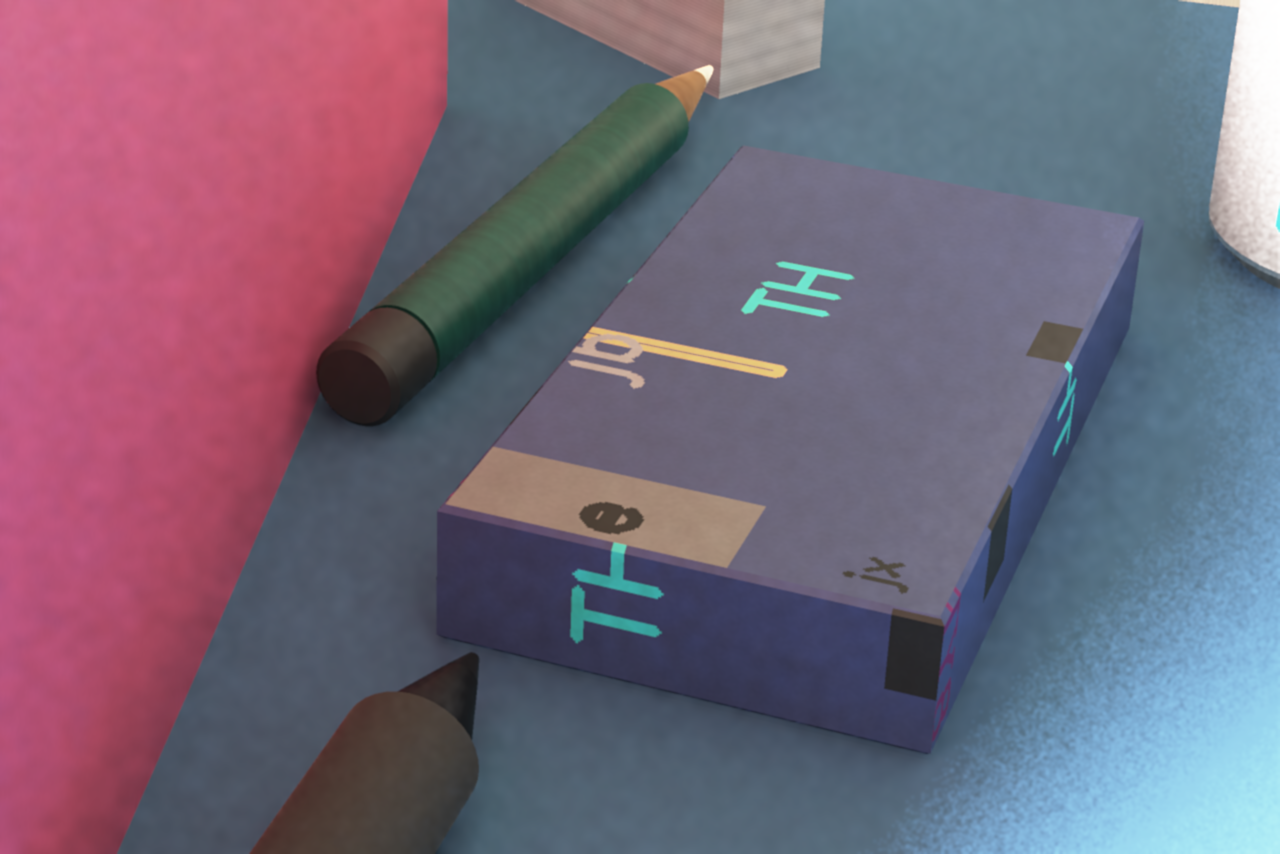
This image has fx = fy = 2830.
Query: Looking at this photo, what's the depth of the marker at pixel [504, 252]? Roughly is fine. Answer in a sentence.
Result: The image puts the marker at pixel [504, 252] at a depth of 44 cm.
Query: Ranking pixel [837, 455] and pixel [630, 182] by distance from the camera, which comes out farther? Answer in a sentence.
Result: Of pixel [837, 455] and pixel [630, 182], the more remote from the camera is pixel [630, 182].
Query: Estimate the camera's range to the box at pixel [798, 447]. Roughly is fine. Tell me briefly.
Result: The depth at the box at pixel [798, 447] is 38 cm.
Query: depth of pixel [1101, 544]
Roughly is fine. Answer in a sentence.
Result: From the viewpoint of this photo, pixel [1101, 544] is 40 cm away.
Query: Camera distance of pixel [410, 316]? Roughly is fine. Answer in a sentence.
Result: The distance from the camera to pixel [410, 316] comes out to 42 cm.
